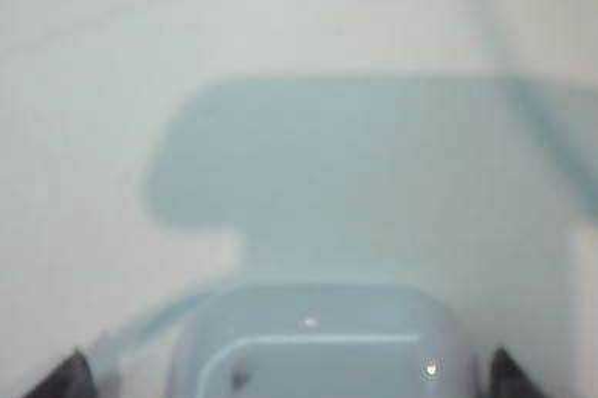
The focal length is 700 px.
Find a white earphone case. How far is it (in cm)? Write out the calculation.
Pixel: (319, 377)
Opposite edges: (168, 376), (476, 376)
Size in the image = 476 - 168 = 308 px
Actual size ≈ 4.6 cm
Distance = focal length × actual size / size in the image = 700 × 4.6 / 308 = 10.5 cm
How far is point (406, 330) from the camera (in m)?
0.102
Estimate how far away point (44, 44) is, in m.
0.123
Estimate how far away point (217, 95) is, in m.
0.122
